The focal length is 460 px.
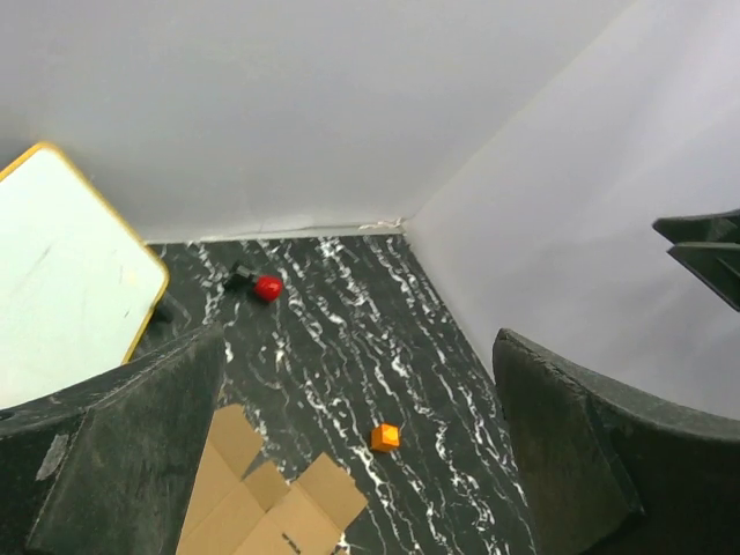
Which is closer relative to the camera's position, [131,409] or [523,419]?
[131,409]

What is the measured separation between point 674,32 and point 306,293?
73.4cm

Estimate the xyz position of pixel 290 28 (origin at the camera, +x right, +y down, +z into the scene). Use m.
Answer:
(-0.080, -0.284, 0.507)

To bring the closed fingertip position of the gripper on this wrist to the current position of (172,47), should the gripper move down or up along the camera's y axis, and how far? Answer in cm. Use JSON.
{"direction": "up", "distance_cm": 25.6}

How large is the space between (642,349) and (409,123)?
56.7 centimetres

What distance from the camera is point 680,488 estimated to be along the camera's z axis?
0.199 ft

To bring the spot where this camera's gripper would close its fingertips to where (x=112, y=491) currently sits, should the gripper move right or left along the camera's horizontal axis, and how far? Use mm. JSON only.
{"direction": "left", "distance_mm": 44}

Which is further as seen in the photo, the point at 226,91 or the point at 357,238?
the point at 357,238

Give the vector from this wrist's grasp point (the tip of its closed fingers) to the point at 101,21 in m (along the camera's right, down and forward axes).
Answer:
(-0.233, -0.253, 0.255)

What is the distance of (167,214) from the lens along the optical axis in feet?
2.15

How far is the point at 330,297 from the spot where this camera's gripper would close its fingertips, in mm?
647

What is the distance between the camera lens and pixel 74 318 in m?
0.46

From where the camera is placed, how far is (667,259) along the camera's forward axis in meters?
0.75

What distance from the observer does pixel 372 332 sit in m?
0.81

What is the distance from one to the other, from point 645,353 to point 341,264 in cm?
56.5

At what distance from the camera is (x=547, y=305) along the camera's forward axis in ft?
2.94

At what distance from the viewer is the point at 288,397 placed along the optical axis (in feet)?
2.06

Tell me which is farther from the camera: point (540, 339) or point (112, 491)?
point (540, 339)

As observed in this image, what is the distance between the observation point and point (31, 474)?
6.3cm

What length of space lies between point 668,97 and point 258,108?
2.173 ft

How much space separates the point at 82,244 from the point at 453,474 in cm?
61.5

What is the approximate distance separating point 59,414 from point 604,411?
94 mm

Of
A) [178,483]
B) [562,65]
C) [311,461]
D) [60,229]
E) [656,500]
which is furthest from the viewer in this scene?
[562,65]

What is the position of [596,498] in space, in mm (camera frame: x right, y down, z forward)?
(43, 40, 82)

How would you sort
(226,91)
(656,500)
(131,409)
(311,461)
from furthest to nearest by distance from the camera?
(311,461), (226,91), (131,409), (656,500)

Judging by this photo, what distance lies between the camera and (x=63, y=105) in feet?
1.47

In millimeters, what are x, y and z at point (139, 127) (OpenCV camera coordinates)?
(-254, -175, 514)
